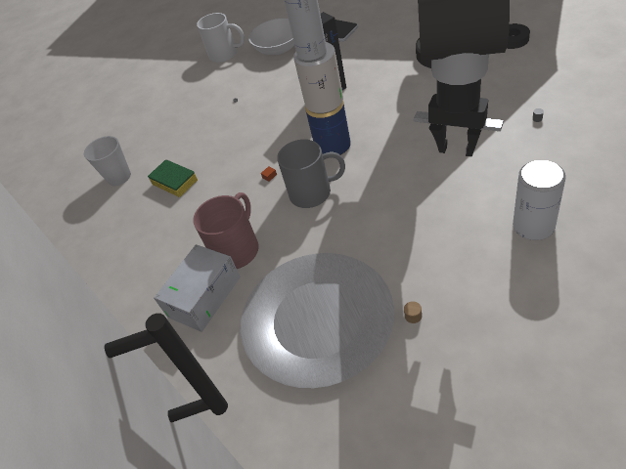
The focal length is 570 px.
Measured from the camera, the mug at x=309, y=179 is 100.8 centimeters away.
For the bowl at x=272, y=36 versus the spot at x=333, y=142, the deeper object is the bowl at x=272, y=36.
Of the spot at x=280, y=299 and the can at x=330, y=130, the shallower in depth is the spot at x=280, y=299.
